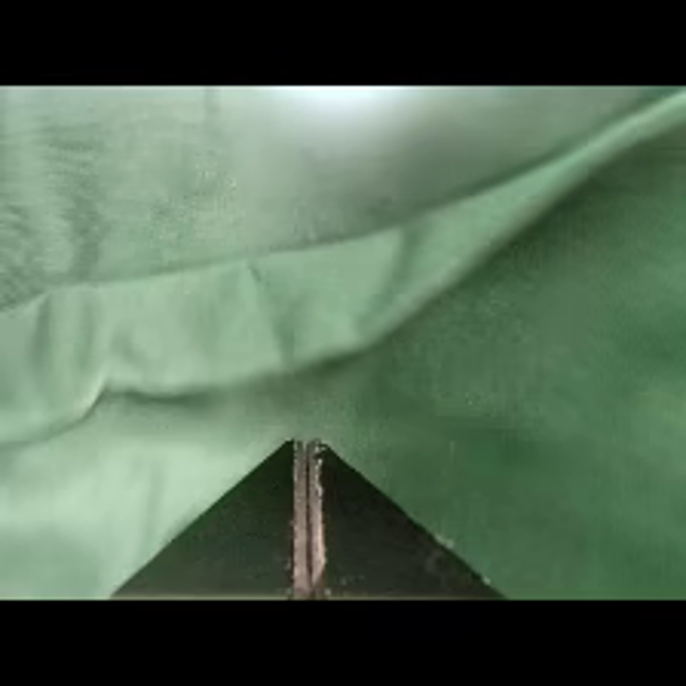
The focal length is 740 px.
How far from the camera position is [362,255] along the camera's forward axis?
0.841 feet

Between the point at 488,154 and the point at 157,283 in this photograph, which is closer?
the point at 157,283

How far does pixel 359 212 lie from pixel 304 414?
0.07 meters

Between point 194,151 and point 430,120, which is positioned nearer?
point 194,151

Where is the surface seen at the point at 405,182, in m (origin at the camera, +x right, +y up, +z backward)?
(0.030, 0.060, -0.257)

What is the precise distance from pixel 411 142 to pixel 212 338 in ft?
0.32

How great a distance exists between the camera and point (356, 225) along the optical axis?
247 millimetres

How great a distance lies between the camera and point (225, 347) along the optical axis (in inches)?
8.85

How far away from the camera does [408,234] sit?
0.890 feet

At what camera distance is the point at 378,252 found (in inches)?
10.32

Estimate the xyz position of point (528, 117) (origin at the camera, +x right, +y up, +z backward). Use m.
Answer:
(0.084, 0.095, -0.295)

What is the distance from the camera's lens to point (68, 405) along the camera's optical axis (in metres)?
0.19

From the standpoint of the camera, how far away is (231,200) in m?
0.21

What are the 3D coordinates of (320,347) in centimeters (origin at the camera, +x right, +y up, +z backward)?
(0.0, 0.3, -25.6)

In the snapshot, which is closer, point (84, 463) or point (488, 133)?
point (84, 463)

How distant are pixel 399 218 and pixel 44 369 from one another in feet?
0.44

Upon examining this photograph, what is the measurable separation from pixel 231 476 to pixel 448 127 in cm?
14.4

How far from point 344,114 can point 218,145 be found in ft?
0.15

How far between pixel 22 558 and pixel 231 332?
0.280ft

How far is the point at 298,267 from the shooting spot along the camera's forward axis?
9.25 inches

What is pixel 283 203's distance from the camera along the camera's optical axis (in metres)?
0.22
